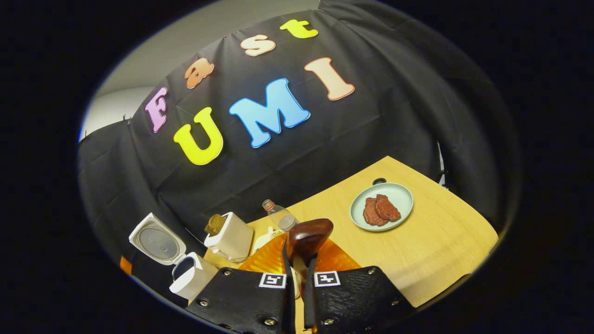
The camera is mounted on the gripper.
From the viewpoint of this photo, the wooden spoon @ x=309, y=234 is 82 millimetres away.
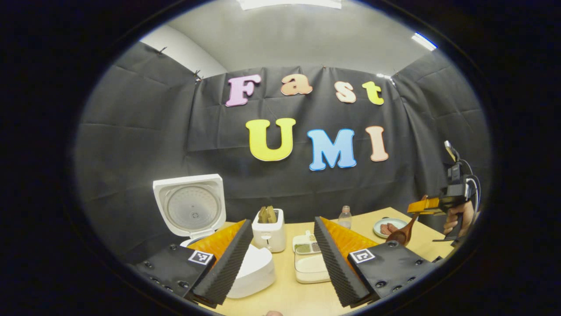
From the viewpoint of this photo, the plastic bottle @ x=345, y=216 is 531 millimetres away.
